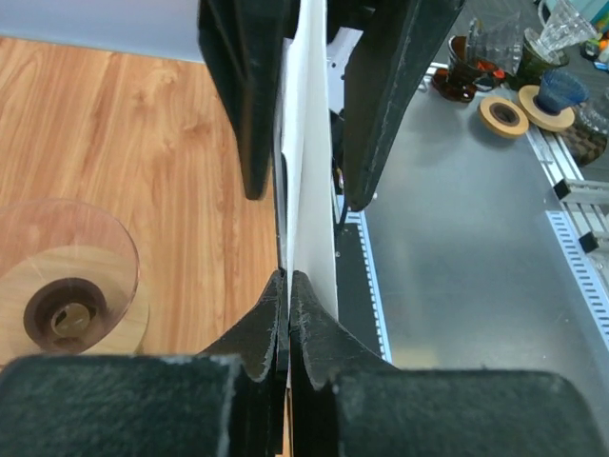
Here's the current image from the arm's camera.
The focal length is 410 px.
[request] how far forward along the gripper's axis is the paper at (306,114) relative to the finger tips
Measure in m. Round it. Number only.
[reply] 0.03
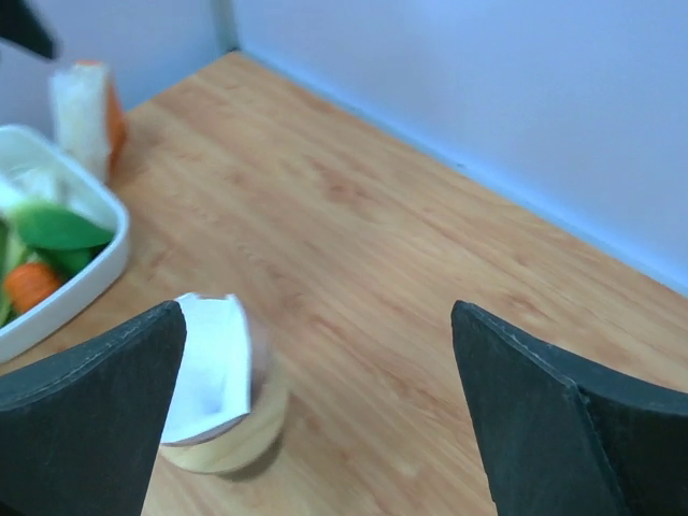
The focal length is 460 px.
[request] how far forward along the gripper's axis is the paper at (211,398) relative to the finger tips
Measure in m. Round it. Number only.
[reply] 0.04
